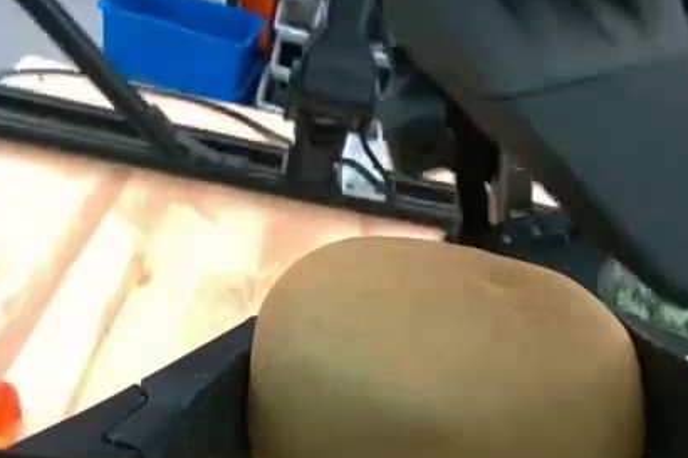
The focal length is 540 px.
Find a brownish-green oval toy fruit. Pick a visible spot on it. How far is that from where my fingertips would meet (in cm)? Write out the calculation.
Where the fingertips would meet: at (436, 334), depth ≈ 10.9 cm
Brownish-green oval toy fruit: at (443, 385), depth ≈ 8.3 cm
Ahead = object depth - fingertip depth = 8.3 - 10.9 = -2.6 cm
Right of the fingertips ≈ -0.1 cm
Down from the fingertips ≈ 0.3 cm
Total distance = sqrt(ahead^2 + right^2 + down^2) = sqrt((-2.6)^2 + (-0.1)^2 + 0.3^2) = 2.6 cm
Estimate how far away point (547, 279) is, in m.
0.098
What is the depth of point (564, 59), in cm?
8.3
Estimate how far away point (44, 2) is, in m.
0.449
